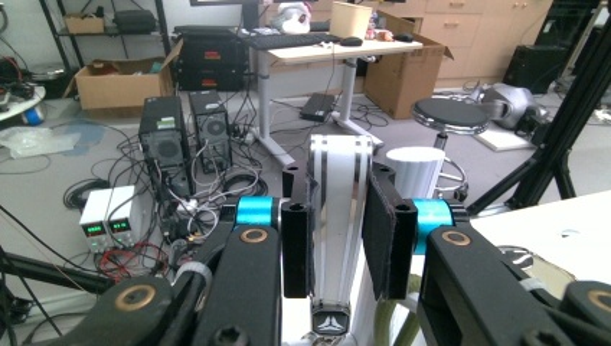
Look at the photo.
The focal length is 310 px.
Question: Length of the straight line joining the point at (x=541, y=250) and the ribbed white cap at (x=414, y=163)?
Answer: 0.46 m

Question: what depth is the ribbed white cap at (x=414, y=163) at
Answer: 0.10 m

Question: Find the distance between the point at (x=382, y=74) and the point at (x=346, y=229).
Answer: 2.45 m

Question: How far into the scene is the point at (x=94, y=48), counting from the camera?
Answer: 2.41 m

